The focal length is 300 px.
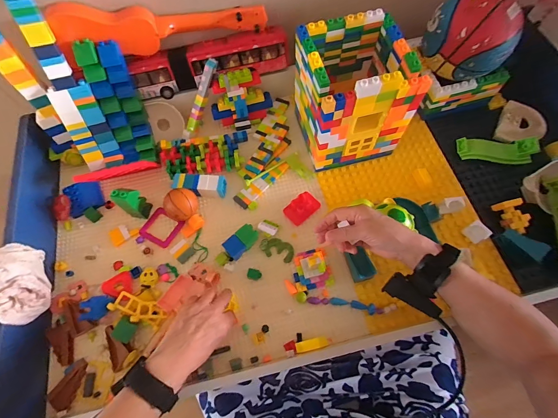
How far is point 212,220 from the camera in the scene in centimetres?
57.1

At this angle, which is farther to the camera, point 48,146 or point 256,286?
point 48,146

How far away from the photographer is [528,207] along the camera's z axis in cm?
54.7

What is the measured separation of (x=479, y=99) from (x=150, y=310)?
74.7 cm

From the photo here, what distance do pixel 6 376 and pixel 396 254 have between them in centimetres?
56.0

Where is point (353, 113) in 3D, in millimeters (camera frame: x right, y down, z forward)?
(116, -149, 463)

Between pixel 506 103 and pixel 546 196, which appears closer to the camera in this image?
pixel 546 196

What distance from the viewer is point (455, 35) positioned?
505 mm

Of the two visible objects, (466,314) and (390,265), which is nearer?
(466,314)

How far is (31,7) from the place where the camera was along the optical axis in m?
0.43

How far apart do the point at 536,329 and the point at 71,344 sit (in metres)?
0.66

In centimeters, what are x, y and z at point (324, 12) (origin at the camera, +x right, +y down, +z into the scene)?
(14.6, -63.5, 96.0)

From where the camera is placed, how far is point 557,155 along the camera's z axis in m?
0.61

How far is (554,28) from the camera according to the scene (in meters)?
0.61

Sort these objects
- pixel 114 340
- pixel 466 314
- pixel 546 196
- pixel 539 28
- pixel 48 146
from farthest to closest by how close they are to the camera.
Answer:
1. pixel 539 28
2. pixel 48 146
3. pixel 546 196
4. pixel 114 340
5. pixel 466 314

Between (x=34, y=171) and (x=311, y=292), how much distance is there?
554mm

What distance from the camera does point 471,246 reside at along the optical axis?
51.5 cm

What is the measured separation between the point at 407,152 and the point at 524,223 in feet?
0.76

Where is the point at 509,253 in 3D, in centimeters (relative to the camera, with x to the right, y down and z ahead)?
(39.2, 7.6, 51.7)

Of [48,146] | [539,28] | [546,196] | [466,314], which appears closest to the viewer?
[466,314]

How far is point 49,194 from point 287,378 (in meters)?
0.59

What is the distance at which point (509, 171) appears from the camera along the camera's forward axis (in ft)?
1.88

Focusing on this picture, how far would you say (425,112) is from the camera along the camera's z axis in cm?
62.7
